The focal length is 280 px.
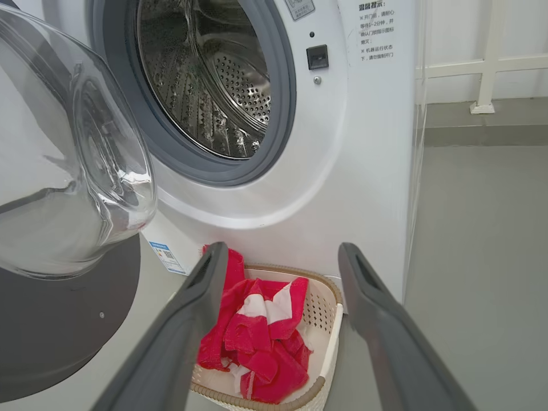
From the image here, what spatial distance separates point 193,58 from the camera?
2.480 ft

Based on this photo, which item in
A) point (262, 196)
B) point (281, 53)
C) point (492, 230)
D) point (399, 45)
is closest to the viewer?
point (399, 45)

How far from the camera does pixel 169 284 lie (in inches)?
29.70

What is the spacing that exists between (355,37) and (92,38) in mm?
385

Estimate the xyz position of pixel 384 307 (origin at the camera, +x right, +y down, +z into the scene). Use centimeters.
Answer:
(3.0, 2.7, 7.4)

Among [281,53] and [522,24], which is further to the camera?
[522,24]

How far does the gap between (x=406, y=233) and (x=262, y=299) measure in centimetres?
23.1

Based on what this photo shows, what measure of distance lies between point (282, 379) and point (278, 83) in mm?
429

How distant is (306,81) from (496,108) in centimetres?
107.1

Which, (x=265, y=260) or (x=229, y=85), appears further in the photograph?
(x=229, y=85)

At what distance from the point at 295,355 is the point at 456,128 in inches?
37.17

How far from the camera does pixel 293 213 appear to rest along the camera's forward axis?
1.410 feet

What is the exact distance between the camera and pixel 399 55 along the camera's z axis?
264mm

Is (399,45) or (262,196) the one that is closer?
(399,45)

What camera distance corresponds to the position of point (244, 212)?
0.501 meters

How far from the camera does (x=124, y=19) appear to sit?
1.448 feet

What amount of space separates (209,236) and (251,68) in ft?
1.456

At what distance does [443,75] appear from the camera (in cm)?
104.9

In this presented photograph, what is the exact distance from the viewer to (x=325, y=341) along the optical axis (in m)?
0.504

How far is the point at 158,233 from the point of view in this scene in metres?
0.647

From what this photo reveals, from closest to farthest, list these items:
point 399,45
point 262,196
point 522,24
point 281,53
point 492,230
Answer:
1. point 399,45
2. point 281,53
3. point 262,196
4. point 492,230
5. point 522,24

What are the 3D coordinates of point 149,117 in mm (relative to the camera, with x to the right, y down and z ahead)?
(-226, -157, 520)

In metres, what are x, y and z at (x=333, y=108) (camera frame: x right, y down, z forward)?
(0.068, -0.110, 0.332)
